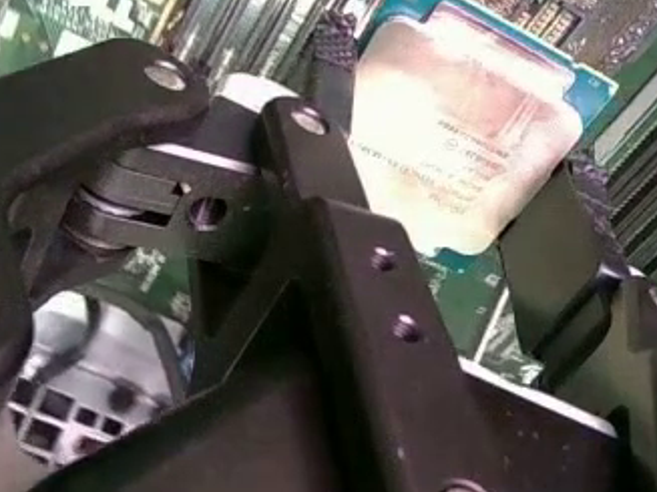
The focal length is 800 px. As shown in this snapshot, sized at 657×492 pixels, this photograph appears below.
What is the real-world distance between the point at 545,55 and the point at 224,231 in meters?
0.07

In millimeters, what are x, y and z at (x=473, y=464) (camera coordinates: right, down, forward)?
(12, 18, 67)

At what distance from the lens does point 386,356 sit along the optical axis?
73 mm

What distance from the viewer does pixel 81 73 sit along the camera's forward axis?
0.10 metres

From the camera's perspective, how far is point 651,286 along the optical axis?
121 mm

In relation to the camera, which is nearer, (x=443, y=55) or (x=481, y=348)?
(x=443, y=55)

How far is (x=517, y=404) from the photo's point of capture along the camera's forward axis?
0.09 metres

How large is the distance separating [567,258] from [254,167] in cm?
5.8

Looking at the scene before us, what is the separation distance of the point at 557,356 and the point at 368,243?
0.175 feet

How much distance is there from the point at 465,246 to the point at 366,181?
0.99 inches

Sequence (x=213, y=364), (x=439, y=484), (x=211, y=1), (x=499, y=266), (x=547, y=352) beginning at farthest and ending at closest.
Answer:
(x=499, y=266) > (x=211, y=1) > (x=547, y=352) > (x=213, y=364) > (x=439, y=484)

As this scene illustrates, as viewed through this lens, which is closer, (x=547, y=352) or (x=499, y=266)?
(x=547, y=352)

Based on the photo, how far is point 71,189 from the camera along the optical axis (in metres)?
0.09

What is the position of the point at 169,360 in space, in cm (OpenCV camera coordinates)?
(-4.6, 3.3, 24.1)

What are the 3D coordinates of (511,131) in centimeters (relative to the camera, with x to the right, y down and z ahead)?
(3.3, -2.1, 14.1)

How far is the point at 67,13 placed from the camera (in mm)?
201

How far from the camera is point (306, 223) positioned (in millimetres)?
89

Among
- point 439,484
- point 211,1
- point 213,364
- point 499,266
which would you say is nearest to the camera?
point 439,484

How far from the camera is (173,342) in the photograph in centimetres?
24.7

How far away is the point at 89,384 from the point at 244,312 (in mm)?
226

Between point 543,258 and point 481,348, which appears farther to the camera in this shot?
point 481,348

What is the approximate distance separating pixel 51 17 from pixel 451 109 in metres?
0.12

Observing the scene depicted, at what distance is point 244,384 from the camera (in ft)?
0.24
